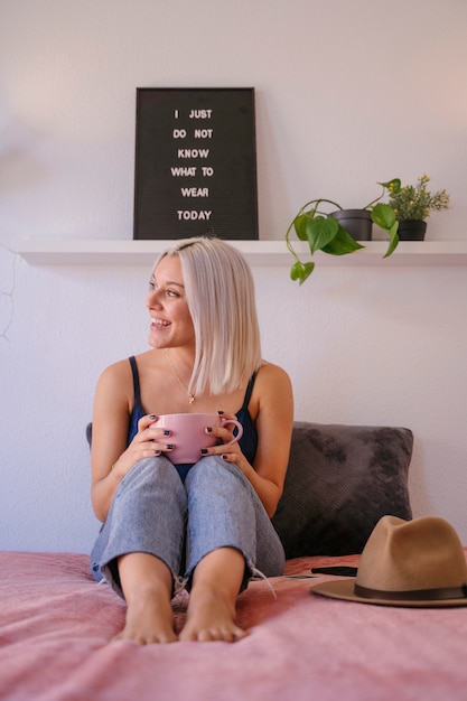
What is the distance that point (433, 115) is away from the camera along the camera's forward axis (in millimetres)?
2609

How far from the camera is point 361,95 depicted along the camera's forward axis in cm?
261

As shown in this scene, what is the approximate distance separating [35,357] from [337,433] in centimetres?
94

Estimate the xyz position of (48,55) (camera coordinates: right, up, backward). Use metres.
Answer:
(-0.58, 0.92, -2.59)

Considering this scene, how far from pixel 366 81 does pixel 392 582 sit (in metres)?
1.78

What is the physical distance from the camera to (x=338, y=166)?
8.47 feet

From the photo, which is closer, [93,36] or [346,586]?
[346,586]

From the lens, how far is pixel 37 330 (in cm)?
251

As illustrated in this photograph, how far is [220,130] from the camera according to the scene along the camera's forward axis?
256 cm

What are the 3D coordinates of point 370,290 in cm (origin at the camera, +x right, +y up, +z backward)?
(42, 18, -256)

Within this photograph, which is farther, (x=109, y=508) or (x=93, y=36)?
(x=93, y=36)

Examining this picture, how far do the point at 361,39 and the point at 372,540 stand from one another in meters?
1.79

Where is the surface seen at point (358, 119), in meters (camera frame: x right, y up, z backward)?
(0.39, 0.73, -2.60)

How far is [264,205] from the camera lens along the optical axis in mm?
2566

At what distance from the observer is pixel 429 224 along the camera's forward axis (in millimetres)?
2586

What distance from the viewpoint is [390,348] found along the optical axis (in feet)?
8.37

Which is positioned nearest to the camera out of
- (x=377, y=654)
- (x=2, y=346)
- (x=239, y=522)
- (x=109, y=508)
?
(x=377, y=654)

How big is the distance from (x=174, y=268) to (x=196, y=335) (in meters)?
0.17

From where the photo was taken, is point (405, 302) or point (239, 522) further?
point (405, 302)

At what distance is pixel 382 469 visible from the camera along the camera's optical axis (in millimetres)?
2201

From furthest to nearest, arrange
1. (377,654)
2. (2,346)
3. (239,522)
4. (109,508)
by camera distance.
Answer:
(2,346), (109,508), (239,522), (377,654)

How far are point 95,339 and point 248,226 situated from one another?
573mm

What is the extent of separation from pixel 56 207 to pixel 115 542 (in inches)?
58.3
